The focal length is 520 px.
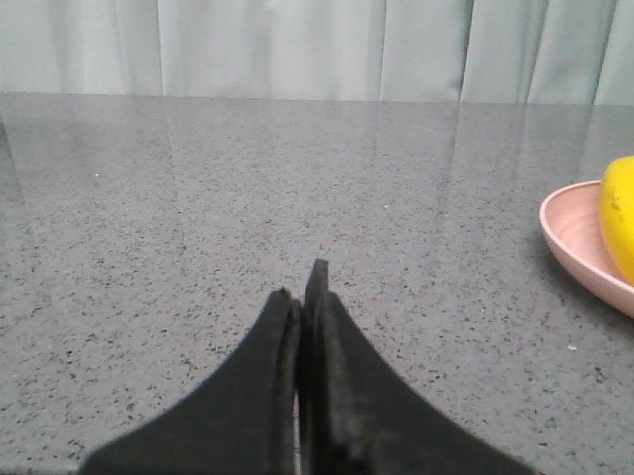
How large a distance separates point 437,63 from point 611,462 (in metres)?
0.631

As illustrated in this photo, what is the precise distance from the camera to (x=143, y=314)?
10.69 inches

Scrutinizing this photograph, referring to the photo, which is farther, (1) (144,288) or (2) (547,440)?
(1) (144,288)

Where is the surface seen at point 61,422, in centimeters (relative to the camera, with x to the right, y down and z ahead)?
(-9.9, 7.2, 20.7)

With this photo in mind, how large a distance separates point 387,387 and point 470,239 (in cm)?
29.4

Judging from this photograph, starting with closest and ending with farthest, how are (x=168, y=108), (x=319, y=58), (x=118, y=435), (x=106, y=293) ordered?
(x=118, y=435) < (x=106, y=293) < (x=168, y=108) < (x=319, y=58)

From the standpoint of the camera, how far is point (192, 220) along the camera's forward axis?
14.73 inches

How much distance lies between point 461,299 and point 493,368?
2.19 inches

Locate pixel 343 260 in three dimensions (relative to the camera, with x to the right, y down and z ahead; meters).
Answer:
(0.016, 0.014, 0.324)

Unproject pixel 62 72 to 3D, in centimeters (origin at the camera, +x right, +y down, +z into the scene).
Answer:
(-37.3, -24.2, 75.3)

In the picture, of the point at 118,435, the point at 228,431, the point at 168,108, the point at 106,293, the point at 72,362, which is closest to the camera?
the point at 228,431

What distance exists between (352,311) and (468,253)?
0.104m

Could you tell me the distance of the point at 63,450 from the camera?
195mm

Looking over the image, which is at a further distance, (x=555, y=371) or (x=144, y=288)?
(x=144, y=288)

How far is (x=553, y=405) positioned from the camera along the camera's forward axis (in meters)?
0.220

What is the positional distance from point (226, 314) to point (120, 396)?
0.068 metres

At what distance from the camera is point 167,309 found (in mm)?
275

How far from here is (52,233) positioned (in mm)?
353

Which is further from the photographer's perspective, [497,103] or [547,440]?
[497,103]

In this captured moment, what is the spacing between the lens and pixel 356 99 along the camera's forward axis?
0.758 metres

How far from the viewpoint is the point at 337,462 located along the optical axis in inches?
2.58

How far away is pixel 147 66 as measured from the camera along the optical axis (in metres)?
0.742

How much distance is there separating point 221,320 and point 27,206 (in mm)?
219
